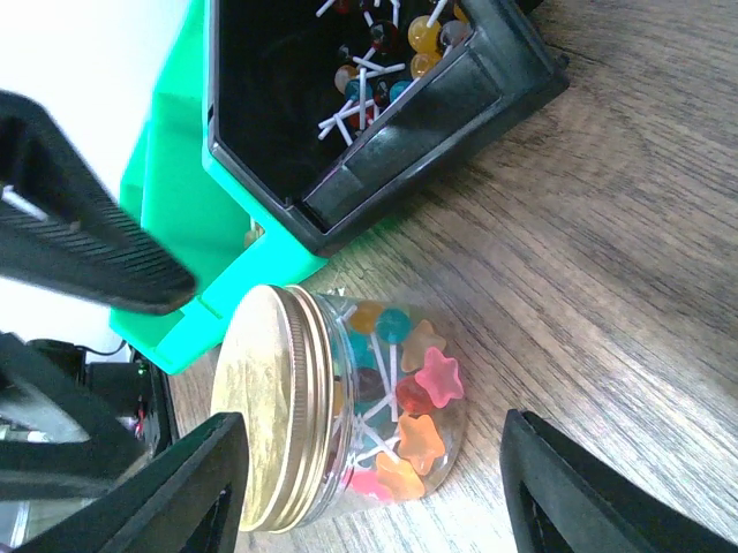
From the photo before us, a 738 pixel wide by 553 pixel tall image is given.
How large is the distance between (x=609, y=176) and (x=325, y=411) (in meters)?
0.108

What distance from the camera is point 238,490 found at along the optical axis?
0.092 m

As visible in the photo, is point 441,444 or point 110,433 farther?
point 441,444

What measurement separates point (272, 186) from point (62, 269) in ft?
0.369

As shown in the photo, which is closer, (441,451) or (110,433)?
(110,433)

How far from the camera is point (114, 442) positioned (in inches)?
4.35

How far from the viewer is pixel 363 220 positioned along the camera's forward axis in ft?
0.581

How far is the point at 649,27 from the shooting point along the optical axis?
12.9cm

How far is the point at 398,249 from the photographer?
0.207 meters

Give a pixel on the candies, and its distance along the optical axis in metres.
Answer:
(414, 398), 0.152 metres

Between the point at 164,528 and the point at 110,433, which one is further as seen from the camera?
the point at 110,433

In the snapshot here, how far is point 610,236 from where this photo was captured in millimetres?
130

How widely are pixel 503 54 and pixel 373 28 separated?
0.387 feet

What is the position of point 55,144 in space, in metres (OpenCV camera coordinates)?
(-0.078, -0.033, 0.112)

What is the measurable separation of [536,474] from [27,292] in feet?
2.798

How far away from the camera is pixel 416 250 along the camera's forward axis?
0.196 m

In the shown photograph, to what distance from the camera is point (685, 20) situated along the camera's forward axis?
4.80 inches

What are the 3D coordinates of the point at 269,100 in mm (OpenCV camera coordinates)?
(-46, -83, 210)
